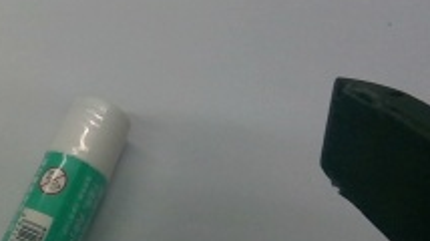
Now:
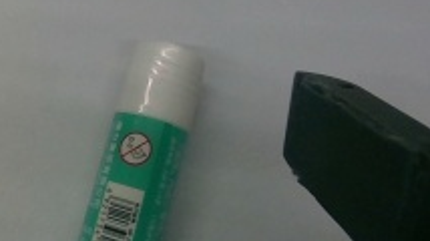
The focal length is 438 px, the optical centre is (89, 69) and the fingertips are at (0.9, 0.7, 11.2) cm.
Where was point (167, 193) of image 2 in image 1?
[76, 226]
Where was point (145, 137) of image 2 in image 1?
[63, 172]
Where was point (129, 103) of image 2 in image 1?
[58, 145]
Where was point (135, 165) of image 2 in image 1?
[49, 194]
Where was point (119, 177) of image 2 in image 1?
[34, 204]
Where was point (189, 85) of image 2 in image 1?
[113, 136]
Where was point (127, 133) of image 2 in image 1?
[49, 168]
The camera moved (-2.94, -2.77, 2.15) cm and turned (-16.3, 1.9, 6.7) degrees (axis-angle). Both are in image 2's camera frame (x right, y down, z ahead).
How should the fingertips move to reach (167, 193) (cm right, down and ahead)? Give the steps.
Match in image 1: (76, 226)
Lens distortion: small
Corrected for the turn = (76, 226) rotated by (16.3, -1.9, -6.7) degrees = (73, 97)
Disparity in y = 97 − 193 = -96 px
Pixels from centre = 97 − 69 = 28 px
Depth = (focal length × move down − pixels from centre × move ahead) / disparity = (438 × (-2.77) − 28 × 2.15) / (-96) = (-1213.26 − 60.2) / (-96) = -1273.46 / (-96) = 13.3 cm
Right of the camera = (x − centre x) × depth / focal length = (167 − 89) × 13.3 / 438 = 2.4 cm
Down from the camera = (y − centre y) × depth / focal length = (193 − 69) × 13.3 / 438 = 3.8 cm
From the fingertips = (right, down, depth) − fingertips = (2.4, 3.8, 13.3) − (0.9, 0.7, 11.2) = (1.5, 3.1, 2.1) cm
If I closed now, would that point be between the fingertips? no
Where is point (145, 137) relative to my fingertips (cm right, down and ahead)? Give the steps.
Match in image 1: (63, 172)
Lens distortion: small
Corrected for the turn = (63, 172) rotated by (16.3, -1.9, -6.7) degrees = (54, 49)
Disparity in x = 54 − 145 = -91 px
Pixels from centre = 54 − 89 = -35 px
Depth = (focal length × move right − pixels from centre × move ahead) / disparity = (438 × (-2.94) − (-35) × 2.15) / (-91) = (-1287.72 − (-75.25)) / (-91) = -1212.47 / (-91) = 13.3 cm
Right of the camera = (x − centre x) × depth / focal length = (145 − 89) × 13.3 / 438 = 1.7 cm
Down from the camera = (y − centre y) × depth / focal length = (137 − 69) × 13.3 / 438 = 2.1 cm
From the fingertips = (right, down, depth) − fingertips = (1.7, 2.1, 13.3) − (0.9, 0.7, 11.2) = (0.8, 1.4, 2.1) cm
If I closed now, would that point be between the fingertips? no
